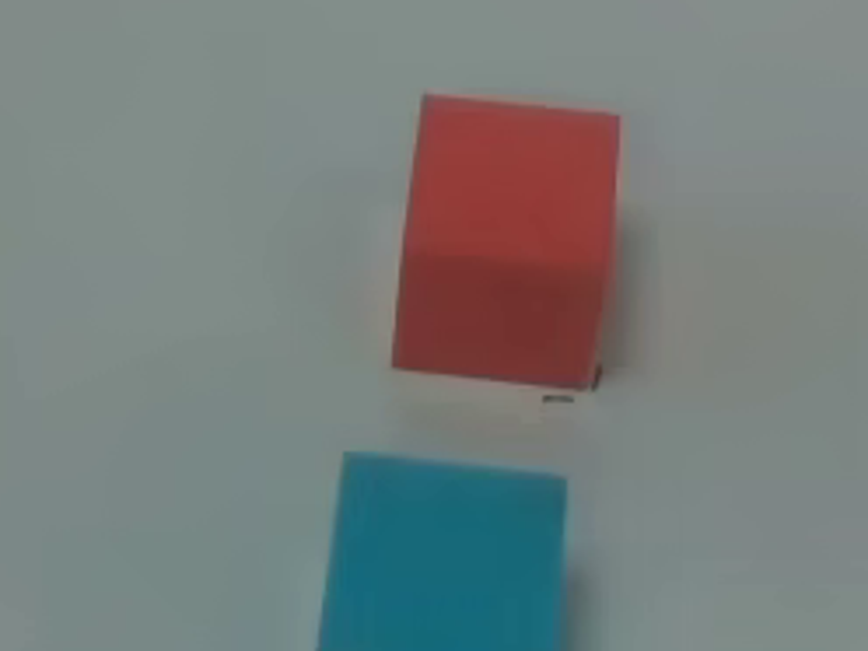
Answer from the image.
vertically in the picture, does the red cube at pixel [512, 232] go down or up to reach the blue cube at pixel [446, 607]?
down
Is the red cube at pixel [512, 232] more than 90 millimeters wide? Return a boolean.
false
